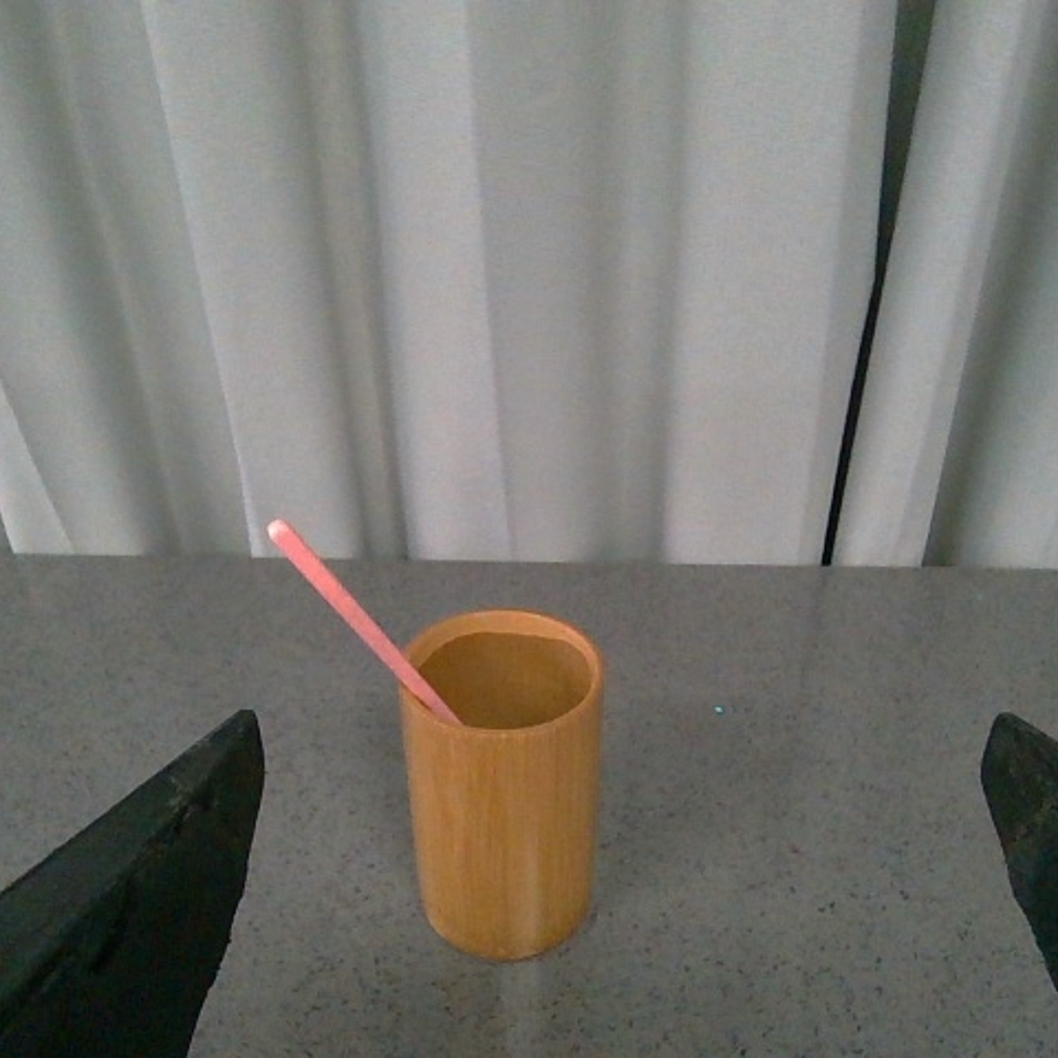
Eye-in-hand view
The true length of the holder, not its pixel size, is 0.148 m.
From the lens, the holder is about 0.321 m away.
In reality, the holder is 0.074 m wide.
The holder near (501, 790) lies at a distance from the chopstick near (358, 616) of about 0.084 m.
